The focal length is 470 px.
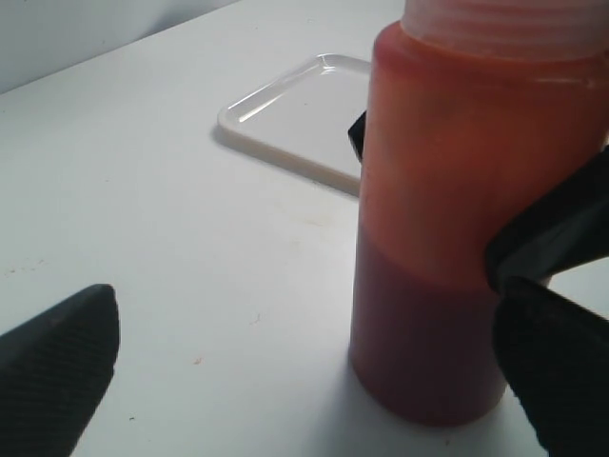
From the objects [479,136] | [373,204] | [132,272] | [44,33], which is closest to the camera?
[479,136]

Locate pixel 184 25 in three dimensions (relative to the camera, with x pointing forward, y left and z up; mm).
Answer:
(584, 147, 225)

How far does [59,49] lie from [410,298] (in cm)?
44.5

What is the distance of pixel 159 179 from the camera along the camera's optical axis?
0.336m

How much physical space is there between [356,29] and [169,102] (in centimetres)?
26.6

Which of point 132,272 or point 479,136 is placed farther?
point 132,272

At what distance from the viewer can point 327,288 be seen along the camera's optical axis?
0.846ft

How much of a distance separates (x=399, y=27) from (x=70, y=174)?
0.913 ft

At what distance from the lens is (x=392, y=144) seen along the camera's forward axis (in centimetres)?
14.1

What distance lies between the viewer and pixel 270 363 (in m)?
0.222

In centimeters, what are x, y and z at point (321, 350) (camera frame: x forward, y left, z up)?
(22.7, -0.9, -6.9)

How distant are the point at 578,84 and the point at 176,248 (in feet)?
0.747

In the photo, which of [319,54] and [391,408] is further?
[319,54]

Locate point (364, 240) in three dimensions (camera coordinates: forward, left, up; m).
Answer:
(0.174, -0.023, -0.012)

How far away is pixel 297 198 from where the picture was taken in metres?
0.321

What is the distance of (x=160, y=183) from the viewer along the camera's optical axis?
0.333m

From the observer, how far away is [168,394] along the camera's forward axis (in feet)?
0.688

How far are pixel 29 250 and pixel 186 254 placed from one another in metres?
0.093

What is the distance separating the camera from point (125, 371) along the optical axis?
0.218 m

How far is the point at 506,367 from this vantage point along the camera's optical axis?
0.100 m

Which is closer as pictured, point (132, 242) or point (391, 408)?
point (391, 408)

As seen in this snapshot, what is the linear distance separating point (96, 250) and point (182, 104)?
18.9cm

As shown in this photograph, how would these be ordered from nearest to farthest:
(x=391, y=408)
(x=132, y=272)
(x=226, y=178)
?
(x=391, y=408) < (x=132, y=272) < (x=226, y=178)
